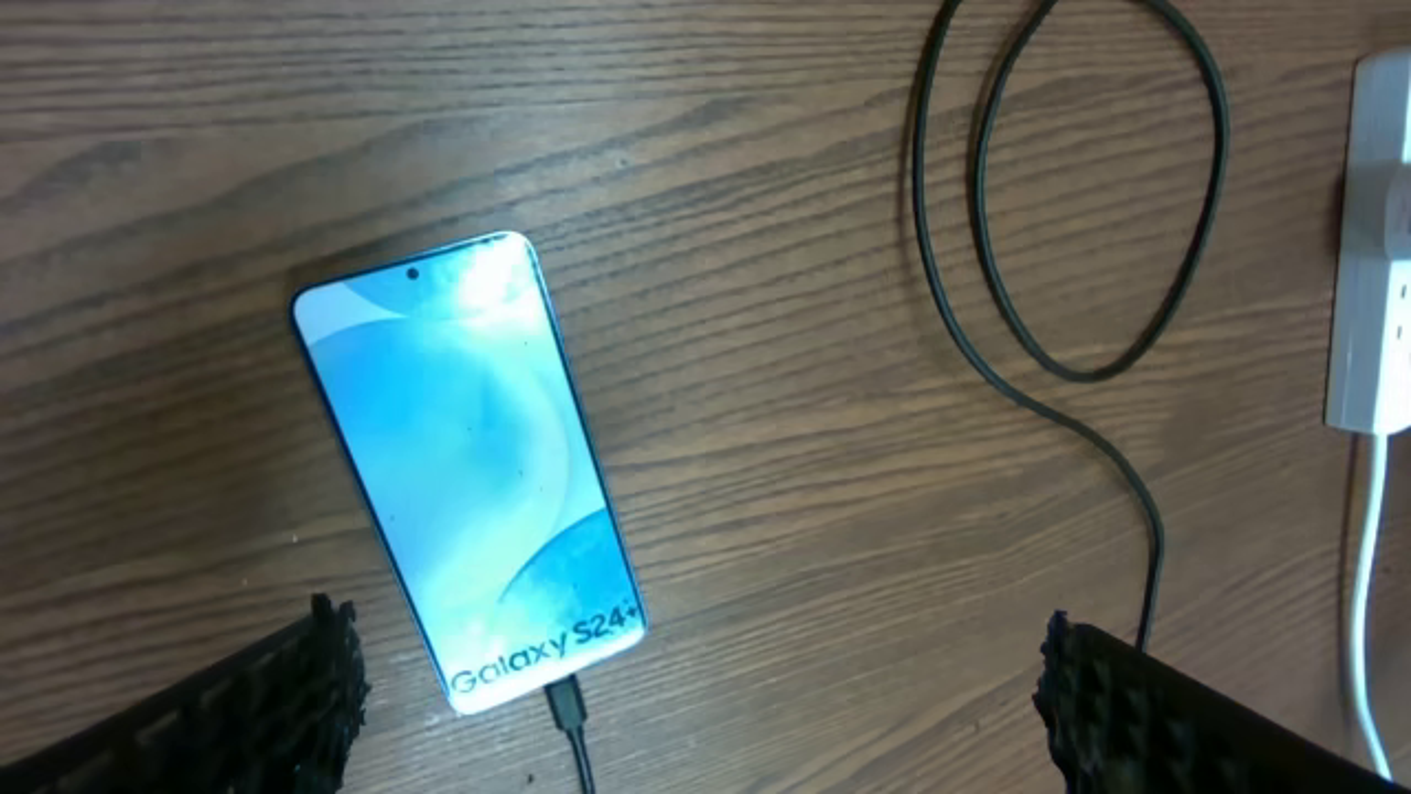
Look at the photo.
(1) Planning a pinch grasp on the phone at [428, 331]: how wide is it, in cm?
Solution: About 7.3 centimeters
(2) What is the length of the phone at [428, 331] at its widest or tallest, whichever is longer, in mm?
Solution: About 156 millimeters
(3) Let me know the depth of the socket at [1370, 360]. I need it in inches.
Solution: About 15.6 inches
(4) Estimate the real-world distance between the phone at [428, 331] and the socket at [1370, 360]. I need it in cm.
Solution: About 48.8 centimeters
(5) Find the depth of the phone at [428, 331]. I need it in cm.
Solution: About 22.4 centimeters
